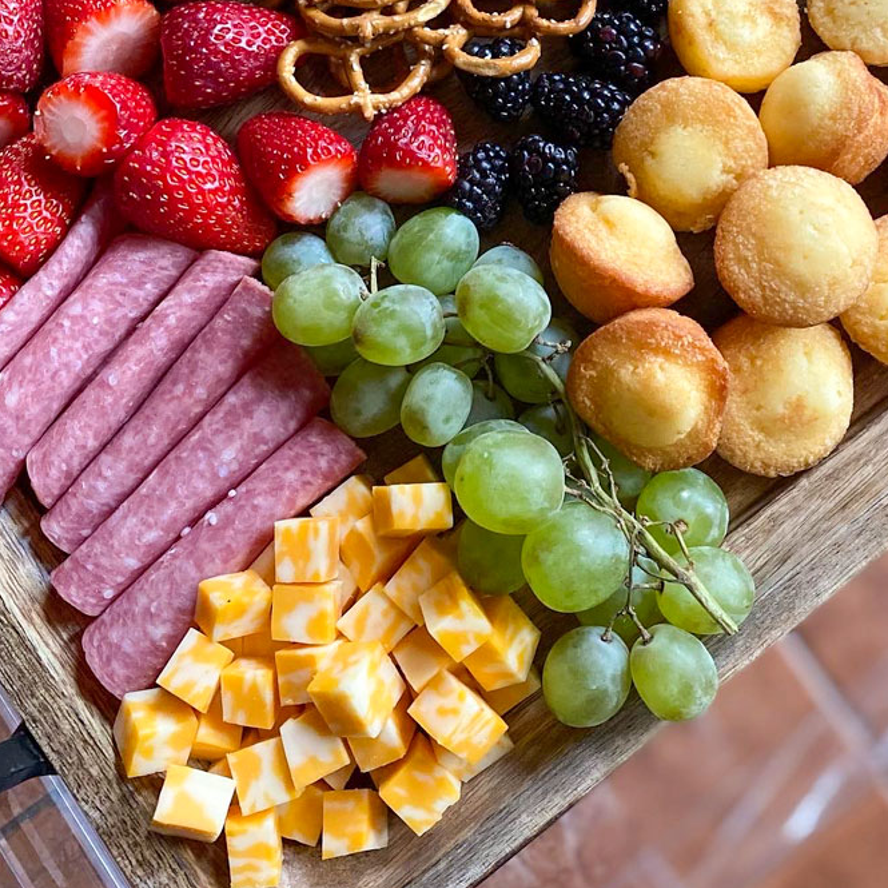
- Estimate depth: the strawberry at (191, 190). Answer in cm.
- 55.2 cm
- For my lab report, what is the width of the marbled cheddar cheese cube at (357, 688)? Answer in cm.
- 2.0 cm
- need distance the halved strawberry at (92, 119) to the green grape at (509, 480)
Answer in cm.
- 13.9 cm
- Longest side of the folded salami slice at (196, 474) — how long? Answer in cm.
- 8.5 cm
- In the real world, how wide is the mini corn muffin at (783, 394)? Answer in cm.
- 3.7 cm
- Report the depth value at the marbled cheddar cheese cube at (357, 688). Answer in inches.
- 20.6 in
